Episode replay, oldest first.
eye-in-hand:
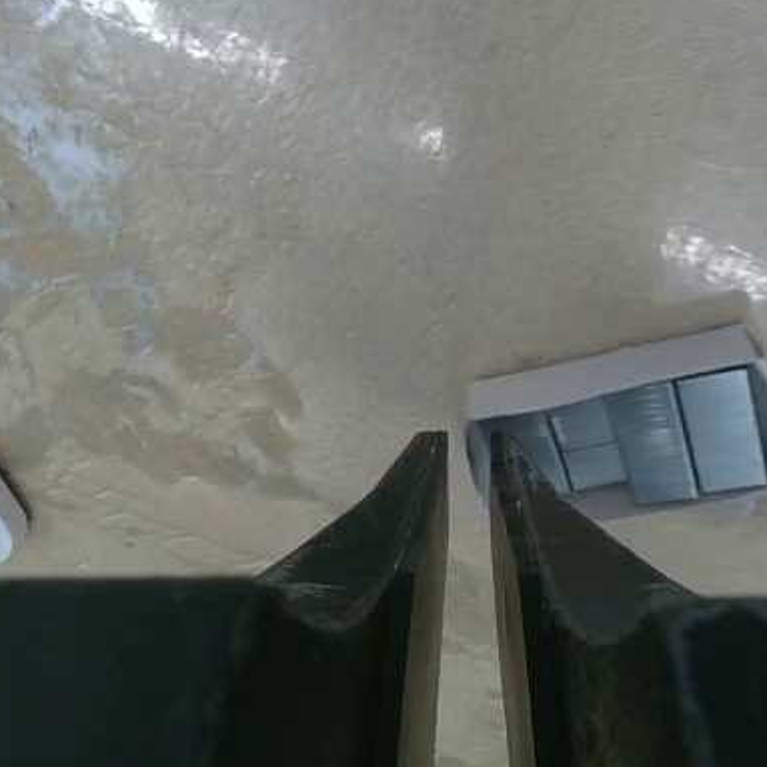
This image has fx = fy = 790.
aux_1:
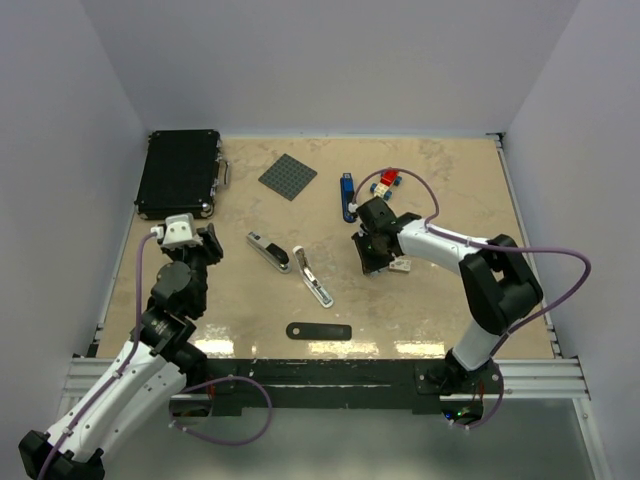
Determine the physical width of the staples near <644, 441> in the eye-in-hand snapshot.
0.5 in
